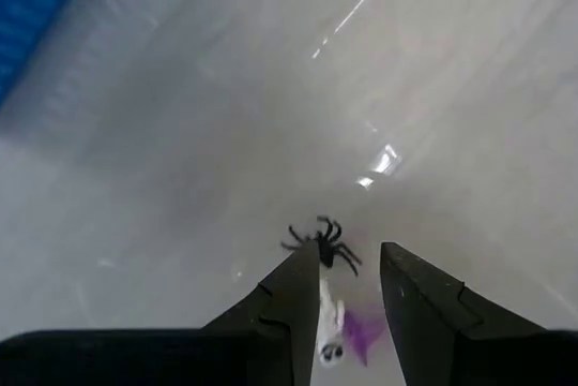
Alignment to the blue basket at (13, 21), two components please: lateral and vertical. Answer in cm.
10.5cm left, 7.0cm up
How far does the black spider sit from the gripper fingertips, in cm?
~3.5cm
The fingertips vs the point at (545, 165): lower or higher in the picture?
lower
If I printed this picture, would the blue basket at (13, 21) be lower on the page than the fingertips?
no
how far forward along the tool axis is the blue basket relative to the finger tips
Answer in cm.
~2.2cm
